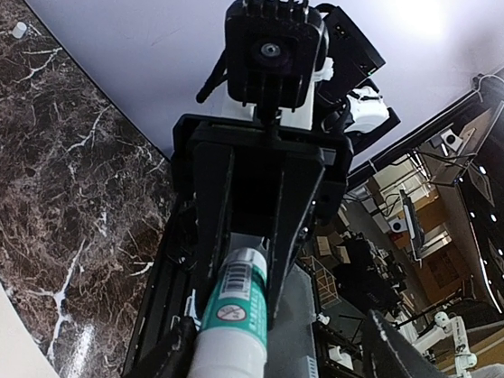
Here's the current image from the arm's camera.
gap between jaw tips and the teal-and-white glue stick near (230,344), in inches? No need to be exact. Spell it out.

one inch

